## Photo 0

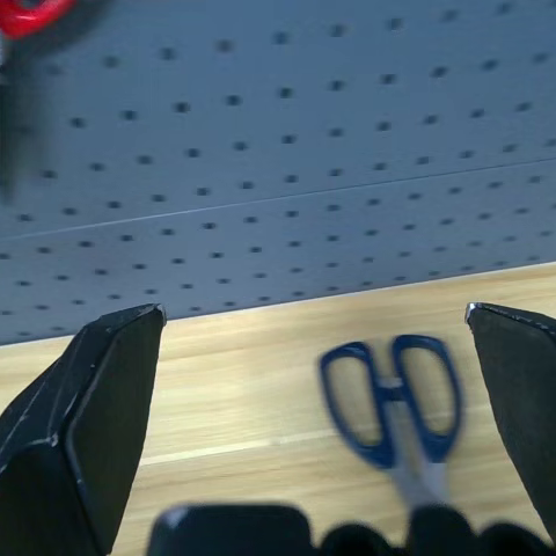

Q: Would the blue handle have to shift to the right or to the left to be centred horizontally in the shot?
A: left
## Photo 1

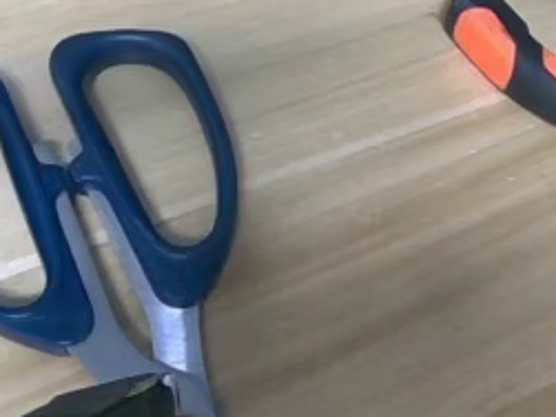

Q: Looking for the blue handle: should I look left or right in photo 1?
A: left
